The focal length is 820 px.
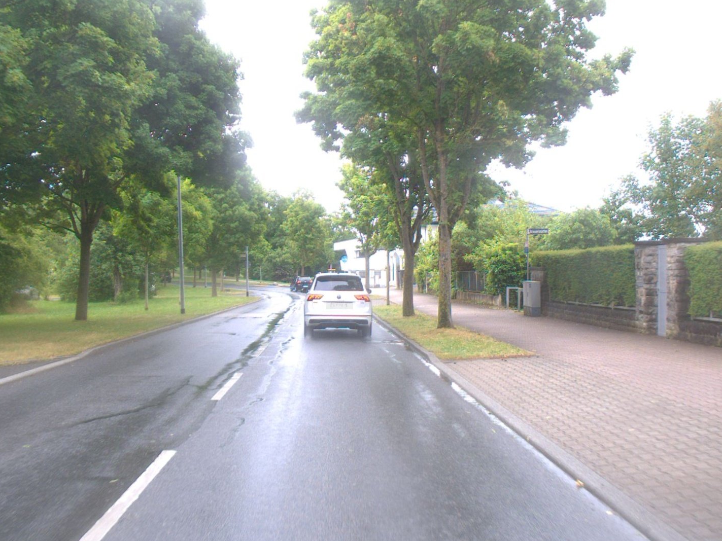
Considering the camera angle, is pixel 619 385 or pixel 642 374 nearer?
pixel 619 385

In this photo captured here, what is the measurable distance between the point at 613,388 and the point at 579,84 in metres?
9.68

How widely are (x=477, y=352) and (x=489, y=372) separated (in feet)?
9.08

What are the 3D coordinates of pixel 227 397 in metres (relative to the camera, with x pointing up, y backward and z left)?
(-1.55, -10.38, 1.70)

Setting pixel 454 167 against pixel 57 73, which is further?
pixel 454 167

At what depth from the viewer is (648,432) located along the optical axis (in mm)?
7719

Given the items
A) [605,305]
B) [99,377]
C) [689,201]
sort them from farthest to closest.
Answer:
[689,201] > [605,305] > [99,377]

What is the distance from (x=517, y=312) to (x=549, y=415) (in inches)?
817

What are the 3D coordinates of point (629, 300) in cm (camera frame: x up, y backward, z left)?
(-72, -2074, -676)

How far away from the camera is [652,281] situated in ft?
63.0

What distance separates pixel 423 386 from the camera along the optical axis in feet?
38.4

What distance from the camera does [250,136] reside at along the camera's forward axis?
2705cm

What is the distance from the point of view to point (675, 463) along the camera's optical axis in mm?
6558

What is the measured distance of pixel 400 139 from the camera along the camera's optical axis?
23.6 meters

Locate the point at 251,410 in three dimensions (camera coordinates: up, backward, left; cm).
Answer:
(-153, -932, 125)

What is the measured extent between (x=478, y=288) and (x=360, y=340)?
22735 mm

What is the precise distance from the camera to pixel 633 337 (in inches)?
700

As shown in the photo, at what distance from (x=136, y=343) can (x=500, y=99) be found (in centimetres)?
969

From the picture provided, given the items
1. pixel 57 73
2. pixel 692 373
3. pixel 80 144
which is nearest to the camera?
pixel 692 373

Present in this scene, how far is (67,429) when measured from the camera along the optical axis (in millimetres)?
8113

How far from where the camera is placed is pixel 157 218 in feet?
98.8

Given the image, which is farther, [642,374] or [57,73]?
[57,73]

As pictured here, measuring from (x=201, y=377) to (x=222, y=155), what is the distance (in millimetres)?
16043
